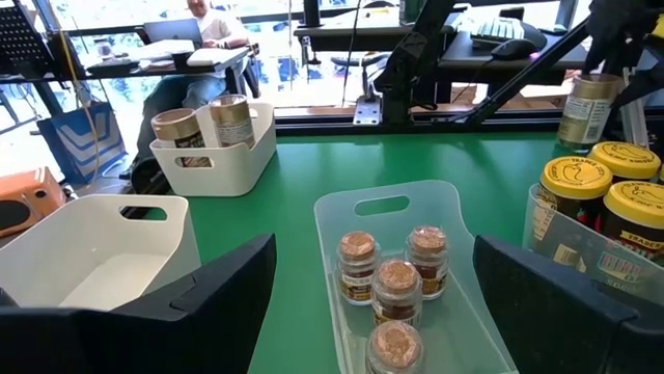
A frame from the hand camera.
Prompt: If the yellow-lidded jar at [633, 161] and the round tan-lidded spice jar at [358, 245] were both pushed leftward across the camera's view, which of the round tan-lidded spice jar at [358, 245] or the yellow-lidded jar at [633, 161] would be in the lead?
Response: the round tan-lidded spice jar

Prompt: Turning the picture a quarter turn clockwise, is the yellow-lidded jar at [633, 161] then below or above the round tan-lidded spice jar at [358, 245]?
Response: below

Prompt: If you read the image row by row starting at the bottom edge, which of the round tan-lidded spice jar at [358, 245] or the yellow-lidded jar at [633, 161] comes up first?
Response: the round tan-lidded spice jar

